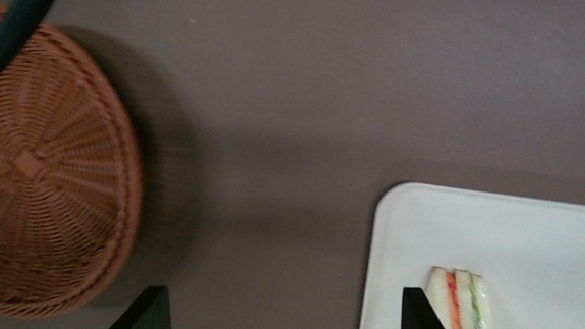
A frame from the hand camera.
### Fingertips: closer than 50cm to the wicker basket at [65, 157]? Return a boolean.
True

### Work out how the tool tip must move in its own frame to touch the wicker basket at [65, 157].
Left 23.6cm, up 2.2cm, forward 23.2cm

